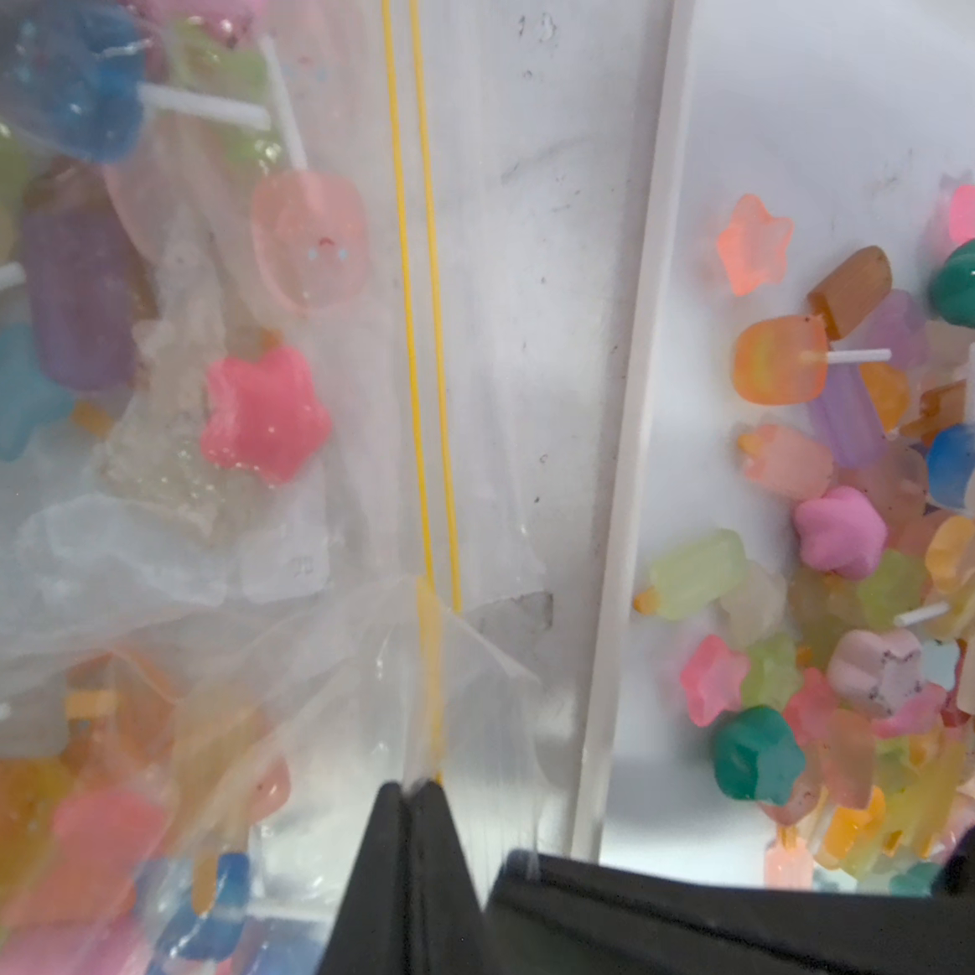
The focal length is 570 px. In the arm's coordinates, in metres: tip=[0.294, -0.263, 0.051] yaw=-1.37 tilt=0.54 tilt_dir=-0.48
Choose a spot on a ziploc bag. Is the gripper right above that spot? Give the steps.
Ziploc bag: pixel (29, 829)
Where the gripper would land: (372, 738)
Offset right in the image ≈ -0.061 m
Offset up in the image ≈ -0.001 m
Image right, in the arm's axes = (cos(yaw), sin(yaw)) = (cos(-1.37), sin(-1.37)) = (0.199, -0.980)
Image up, in the arm's axes = (-sin(yaw), cos(yaw)) = (0.980, 0.199)
Move = offset right × image right + offset up × image up = -0.061 × (0.199, -0.980) + (-0.001) × (0.980, 0.199) = (-0.013, 0.060) m
Target = tip + move = (0.294, -0.263) + (-0.013, 0.060) = (0.281, -0.203) m
Distance to move = √((-0.013)² + 0.060²) = 0.061 m
Lined up (within 0.02 m)? 0.061 ≥ 0.02, so no
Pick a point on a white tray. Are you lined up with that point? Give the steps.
White tray: pixel (851, 106)
Where the gripper would land: (372, 738)
Offset right in the image ≈ 0.131 m
Offset up in the image ≈ 0.144 m
Image right, in the arm's axes = (cos(yaw), sin(yaw)) = (cos(-1.37), sin(-1.37)) = (0.199, -0.980)
Image up, in the arm's axes = (-sin(yaw), cos(yaw)) = (0.980, 0.199)
Move = offset right × image right + offset up × image up = 0.131 × (0.199, -0.980) + 0.144 × (0.980, 0.199) = (0.167, -0.100) m
Target = tip + move = (0.294, -0.263) + (0.167, -0.100) = (0.461, -0.363) m
Distance to move = √(0.167² + (-0.100)²) = 0.195 m
Lined up (within 0.02 m)? 0.195 ≥ 0.02, so no
